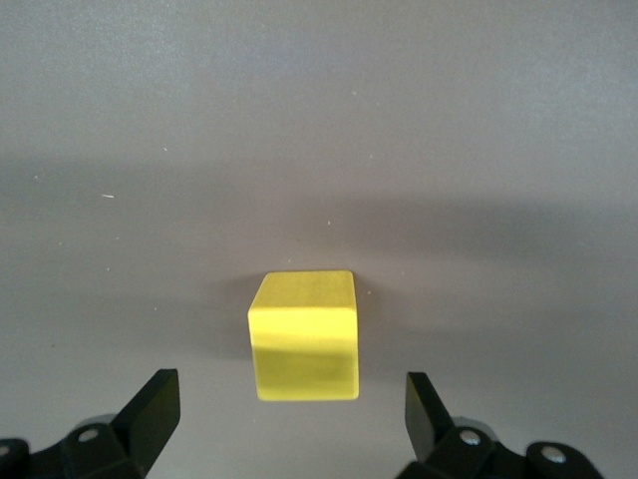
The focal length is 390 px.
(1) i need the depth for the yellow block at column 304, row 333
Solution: 6.8 in.
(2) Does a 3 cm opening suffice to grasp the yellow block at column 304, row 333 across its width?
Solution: No.
